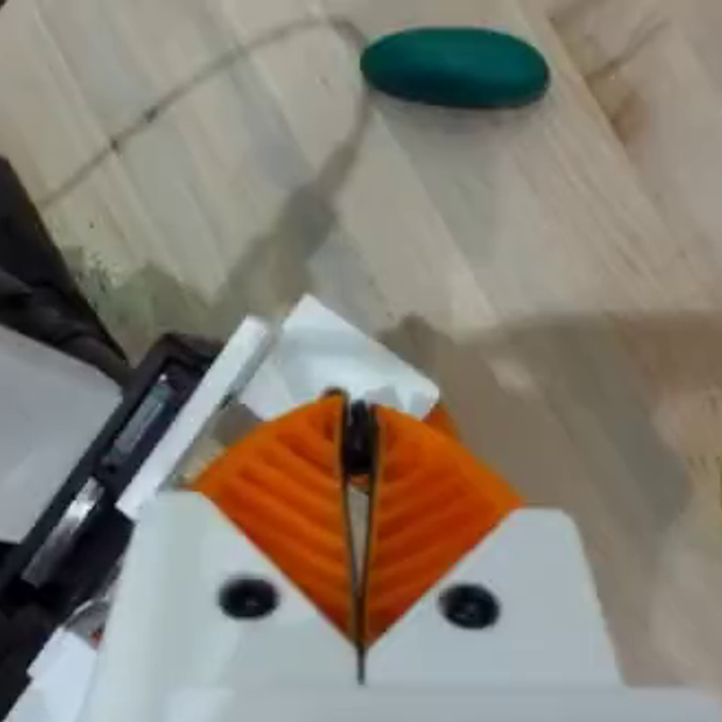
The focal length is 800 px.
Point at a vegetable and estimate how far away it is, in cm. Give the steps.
Position in the image: (455, 64)
Opposite edges: (361, 68), (547, 68)
Span in the image = 547 - 361 = 186 px
Actual span: about 8.8 cm
Distance from the camera = focal length * actual span / span in the image = 800 * 8.8 / 186 = 37.8 cm
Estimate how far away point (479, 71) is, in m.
0.37
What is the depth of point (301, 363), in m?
0.25
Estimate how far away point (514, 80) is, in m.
0.37
